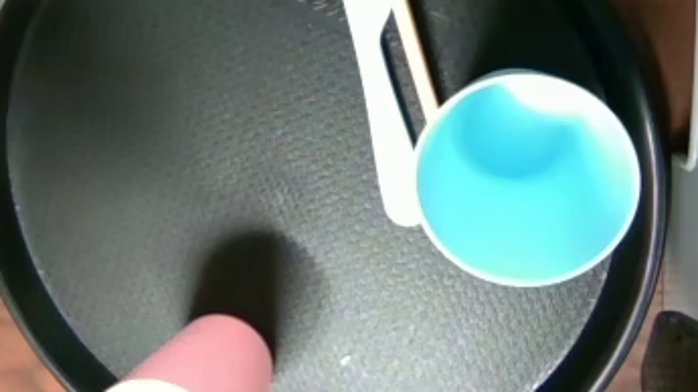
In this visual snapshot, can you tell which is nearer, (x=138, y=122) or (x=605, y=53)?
(x=605, y=53)

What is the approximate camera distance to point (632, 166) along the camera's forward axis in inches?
8.58

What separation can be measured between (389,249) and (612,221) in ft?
0.433

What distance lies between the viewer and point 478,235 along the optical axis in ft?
0.855

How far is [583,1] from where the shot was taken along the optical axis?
27.1 centimetres

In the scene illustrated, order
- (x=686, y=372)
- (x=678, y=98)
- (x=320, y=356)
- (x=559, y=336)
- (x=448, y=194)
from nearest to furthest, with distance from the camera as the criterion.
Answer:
(x=686, y=372) < (x=448, y=194) < (x=678, y=98) < (x=559, y=336) < (x=320, y=356)

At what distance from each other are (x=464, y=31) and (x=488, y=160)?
6.1cm

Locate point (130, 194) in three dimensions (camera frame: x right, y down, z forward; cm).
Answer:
(-12.2, -0.1, 36.3)

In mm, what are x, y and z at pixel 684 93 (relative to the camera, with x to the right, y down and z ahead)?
(147, -45, 293)

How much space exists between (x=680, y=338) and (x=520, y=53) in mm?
226

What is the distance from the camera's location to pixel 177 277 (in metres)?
0.374

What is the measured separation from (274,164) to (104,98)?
10.1 centimetres

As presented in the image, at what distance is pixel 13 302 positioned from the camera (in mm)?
382

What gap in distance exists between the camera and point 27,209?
1.245 feet

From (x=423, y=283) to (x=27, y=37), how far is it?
0.821 ft

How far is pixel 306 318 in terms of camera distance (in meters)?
0.365

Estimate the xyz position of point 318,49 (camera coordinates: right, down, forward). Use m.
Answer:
(-0.015, -0.072, 0.316)

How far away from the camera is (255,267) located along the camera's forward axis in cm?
36.1

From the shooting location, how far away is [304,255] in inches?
13.90

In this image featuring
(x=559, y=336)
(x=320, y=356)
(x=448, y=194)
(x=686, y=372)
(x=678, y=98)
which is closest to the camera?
(x=686, y=372)

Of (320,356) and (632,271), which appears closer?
(632,271)

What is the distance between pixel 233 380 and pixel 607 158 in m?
0.199

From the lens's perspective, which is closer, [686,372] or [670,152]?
[686,372]
